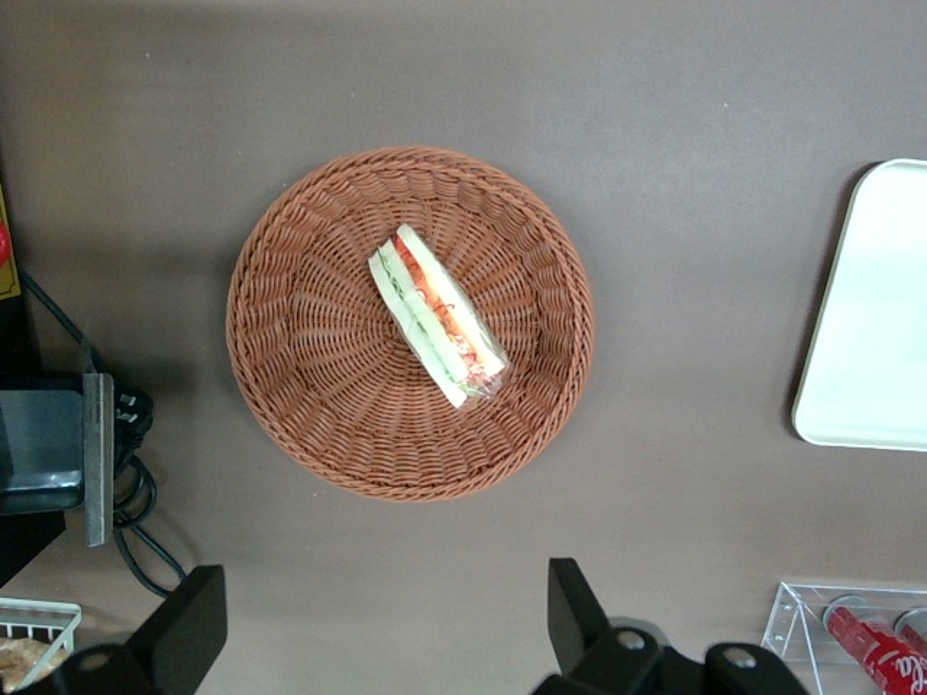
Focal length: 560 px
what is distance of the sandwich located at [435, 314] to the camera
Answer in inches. Approximately 15.8 in
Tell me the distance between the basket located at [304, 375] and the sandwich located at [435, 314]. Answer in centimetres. Approximately 16.1 cm
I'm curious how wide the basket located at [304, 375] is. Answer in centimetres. Approximately 28.9 cm
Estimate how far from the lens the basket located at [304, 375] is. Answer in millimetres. Approximately 498 mm
